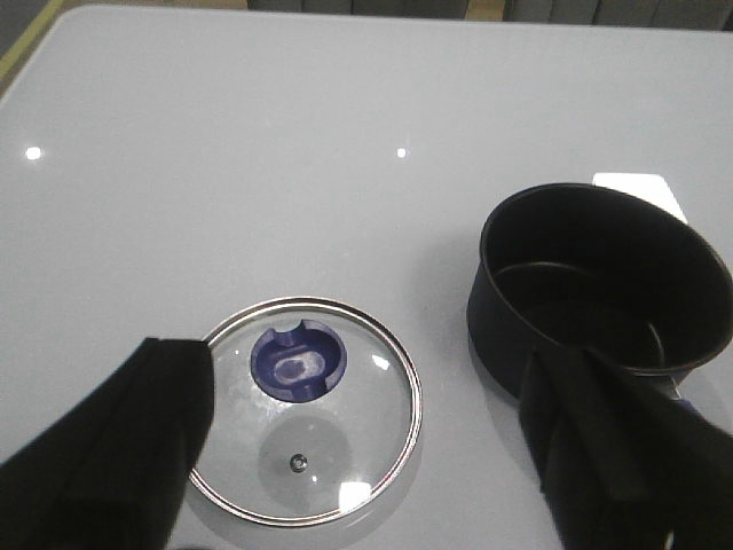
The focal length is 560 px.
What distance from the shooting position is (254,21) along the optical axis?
78.1 centimetres

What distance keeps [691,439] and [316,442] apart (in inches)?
12.96

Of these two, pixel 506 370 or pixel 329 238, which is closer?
pixel 506 370

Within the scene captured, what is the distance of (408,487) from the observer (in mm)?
361

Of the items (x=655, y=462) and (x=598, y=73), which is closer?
(x=655, y=462)

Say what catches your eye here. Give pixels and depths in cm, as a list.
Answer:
- lid (304, 424): 38.6 cm

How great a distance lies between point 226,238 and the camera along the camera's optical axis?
50.2cm

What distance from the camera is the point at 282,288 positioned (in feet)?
1.534

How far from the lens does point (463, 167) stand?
0.590 m

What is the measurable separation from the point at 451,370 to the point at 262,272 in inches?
6.99

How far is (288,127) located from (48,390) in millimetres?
351

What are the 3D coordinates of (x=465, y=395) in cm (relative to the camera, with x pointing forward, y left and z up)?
(40.7, -7.1, -10.6)

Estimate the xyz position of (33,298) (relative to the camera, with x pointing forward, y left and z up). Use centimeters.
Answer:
(44.5, 26.2, -3.8)

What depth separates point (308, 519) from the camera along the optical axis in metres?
0.342

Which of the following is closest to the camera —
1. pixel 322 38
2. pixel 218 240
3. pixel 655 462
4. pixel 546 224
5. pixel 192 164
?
pixel 655 462

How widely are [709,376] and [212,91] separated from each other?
0.572 metres

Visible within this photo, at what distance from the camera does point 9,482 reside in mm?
70

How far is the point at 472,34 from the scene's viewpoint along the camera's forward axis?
792mm
